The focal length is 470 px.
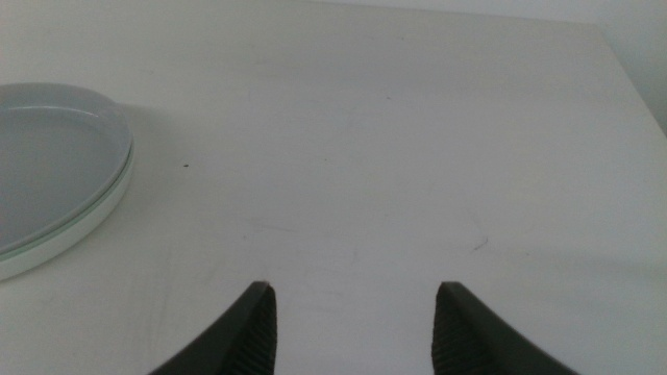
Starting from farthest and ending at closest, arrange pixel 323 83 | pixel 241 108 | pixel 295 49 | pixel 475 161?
pixel 295 49
pixel 323 83
pixel 241 108
pixel 475 161

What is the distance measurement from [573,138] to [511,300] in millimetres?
181

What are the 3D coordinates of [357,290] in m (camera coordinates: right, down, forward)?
(0.018, 0.056, 0.265)

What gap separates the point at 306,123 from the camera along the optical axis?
389mm

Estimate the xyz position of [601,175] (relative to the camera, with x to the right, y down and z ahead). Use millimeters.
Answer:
(198, -10, 341)

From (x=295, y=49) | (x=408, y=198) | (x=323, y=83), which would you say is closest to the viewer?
(x=408, y=198)

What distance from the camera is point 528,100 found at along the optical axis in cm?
41.9

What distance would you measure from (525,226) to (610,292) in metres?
0.059

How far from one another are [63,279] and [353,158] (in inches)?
8.04

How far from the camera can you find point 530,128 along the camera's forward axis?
1.267 ft

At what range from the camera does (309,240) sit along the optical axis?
11.51 inches

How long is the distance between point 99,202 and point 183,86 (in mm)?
171

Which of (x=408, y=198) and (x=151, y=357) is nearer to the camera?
(x=151, y=357)

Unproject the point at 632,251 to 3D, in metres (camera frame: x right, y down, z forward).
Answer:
(0.186, 0.038, 0.288)

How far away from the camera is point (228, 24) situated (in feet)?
1.750

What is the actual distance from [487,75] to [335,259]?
275 mm

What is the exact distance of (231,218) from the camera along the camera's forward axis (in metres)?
0.307

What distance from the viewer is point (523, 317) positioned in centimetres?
25.4

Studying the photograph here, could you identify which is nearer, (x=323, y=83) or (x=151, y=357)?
(x=151, y=357)

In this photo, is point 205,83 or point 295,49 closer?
point 205,83

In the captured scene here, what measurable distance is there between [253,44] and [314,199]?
248 millimetres

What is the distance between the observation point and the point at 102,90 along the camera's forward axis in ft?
1.363

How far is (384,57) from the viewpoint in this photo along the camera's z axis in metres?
0.480
